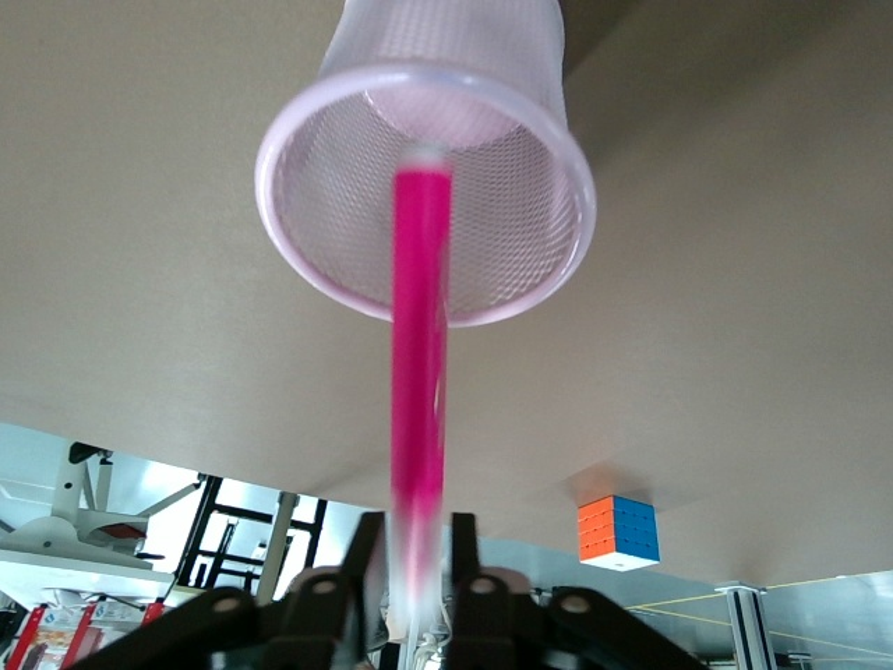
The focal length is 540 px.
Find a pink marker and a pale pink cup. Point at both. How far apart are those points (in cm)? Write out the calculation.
Pink marker: at (422, 351), depth ≈ 12.8 cm
Pale pink cup: at (516, 264), depth ≈ 17.7 cm
Offset in the image plane ≈ 3.9 cm
Depth offset = 17.7 - 12.8 = 4.9 cm
Straight-line distance = √(offset in the image plane² + depth offset²) = √(3.9² + 4.9²) = 6.3 cm
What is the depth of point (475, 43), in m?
0.11
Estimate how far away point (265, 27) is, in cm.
19.6
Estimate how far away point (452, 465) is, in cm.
53.4
